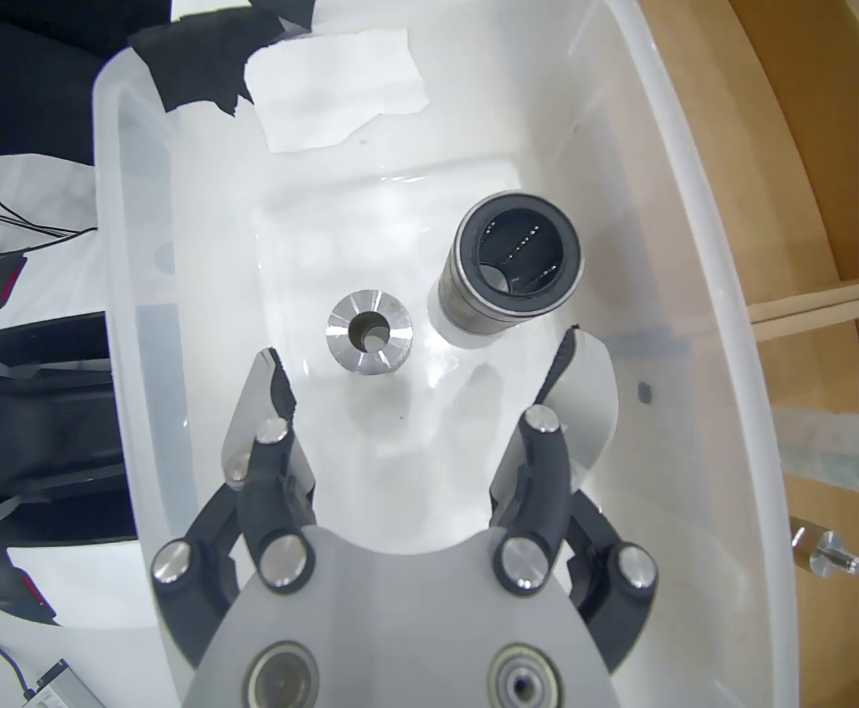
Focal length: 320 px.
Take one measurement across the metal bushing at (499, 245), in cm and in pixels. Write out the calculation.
True size ≈ 5.1 cm
Opposite edges: (482, 201), (528, 319)
Size in the image = √((528 − 482)² + (319 − 201)²) = 127 px
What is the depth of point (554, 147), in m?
0.163
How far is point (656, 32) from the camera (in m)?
0.206
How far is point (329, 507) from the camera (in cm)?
18.1
